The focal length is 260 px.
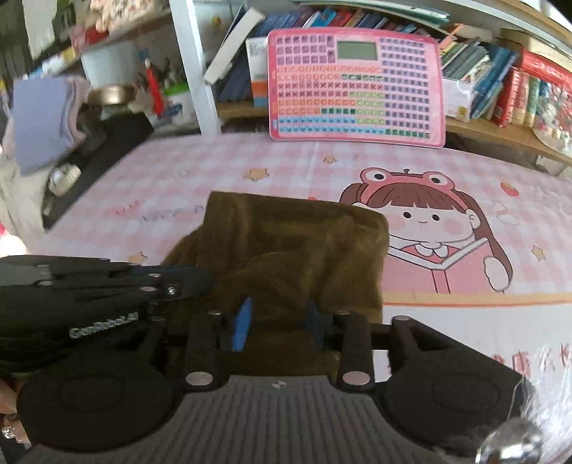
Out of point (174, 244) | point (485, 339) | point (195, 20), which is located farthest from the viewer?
point (195, 20)

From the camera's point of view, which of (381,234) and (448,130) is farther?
(448,130)

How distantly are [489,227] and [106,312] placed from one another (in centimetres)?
37.2

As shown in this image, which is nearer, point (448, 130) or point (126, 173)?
point (448, 130)

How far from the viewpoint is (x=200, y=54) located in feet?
1.336

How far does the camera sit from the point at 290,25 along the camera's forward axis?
1.315 ft

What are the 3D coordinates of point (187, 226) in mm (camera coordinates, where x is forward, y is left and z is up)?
(314, 109, 14)

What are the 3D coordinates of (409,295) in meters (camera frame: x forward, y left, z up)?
(0.212, -0.117, -0.051)

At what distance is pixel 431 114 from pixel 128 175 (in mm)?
573

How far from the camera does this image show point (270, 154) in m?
0.423

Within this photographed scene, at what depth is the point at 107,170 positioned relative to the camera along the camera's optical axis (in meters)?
0.486

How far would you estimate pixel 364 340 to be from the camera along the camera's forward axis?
0.245 ft

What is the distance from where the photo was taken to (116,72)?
0.628 metres

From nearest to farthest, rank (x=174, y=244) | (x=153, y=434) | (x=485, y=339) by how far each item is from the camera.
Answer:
(x=153, y=434) < (x=485, y=339) < (x=174, y=244)

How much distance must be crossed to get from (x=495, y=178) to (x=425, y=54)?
0.249 m

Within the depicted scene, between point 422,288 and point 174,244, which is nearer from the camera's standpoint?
point 422,288

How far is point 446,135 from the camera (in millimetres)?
418

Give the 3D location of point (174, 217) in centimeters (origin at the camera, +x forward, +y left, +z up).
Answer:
(33.1, 13.4, 2.7)

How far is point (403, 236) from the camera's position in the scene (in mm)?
262

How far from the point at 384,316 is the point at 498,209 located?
0.251 meters

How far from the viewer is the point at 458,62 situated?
345 millimetres

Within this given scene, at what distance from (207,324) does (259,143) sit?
0.421 meters

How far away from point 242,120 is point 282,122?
16.4cm
